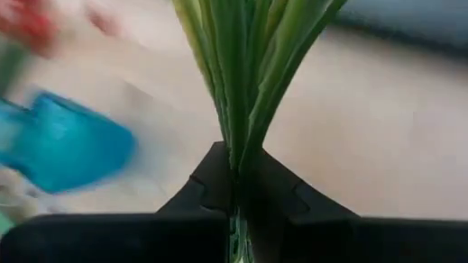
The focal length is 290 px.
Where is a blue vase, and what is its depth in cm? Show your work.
Position in the image: (53, 140)
Edge pixels: (35, 184), (73, 102)
Span in the image = √((73 − 35)² + (184 − 102)²) = 90 px
Real span ≈ 6.6 cm
Distance from the camera = focal length × real span / span in the image = 290 × 6.6 / 90 = 21.3 cm
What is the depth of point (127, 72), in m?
0.328
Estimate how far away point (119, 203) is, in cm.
29.5
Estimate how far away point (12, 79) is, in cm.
38.1
